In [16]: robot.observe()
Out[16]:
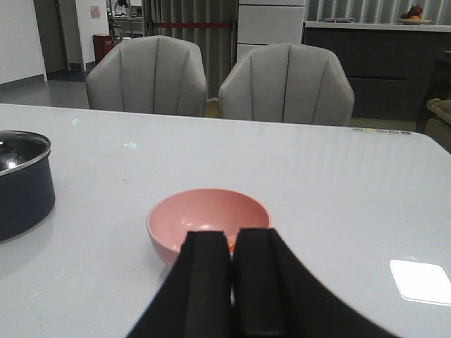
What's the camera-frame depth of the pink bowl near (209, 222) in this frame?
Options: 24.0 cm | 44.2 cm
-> 44.2 cm
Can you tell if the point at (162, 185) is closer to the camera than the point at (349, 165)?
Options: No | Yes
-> Yes
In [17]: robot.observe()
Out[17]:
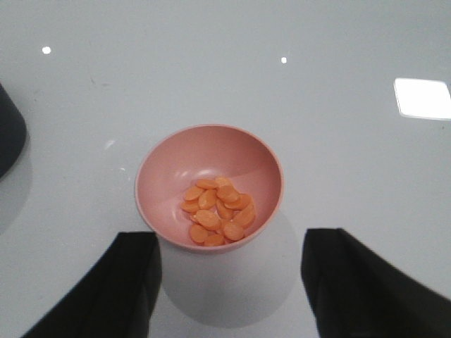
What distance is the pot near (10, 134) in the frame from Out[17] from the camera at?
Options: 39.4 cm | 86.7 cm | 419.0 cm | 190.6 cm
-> 39.4 cm
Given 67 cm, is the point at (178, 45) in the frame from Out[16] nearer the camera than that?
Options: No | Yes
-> No
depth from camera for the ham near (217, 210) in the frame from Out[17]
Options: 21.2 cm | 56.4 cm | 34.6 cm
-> 34.6 cm
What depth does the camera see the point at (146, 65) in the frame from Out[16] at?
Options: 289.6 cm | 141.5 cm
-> 141.5 cm
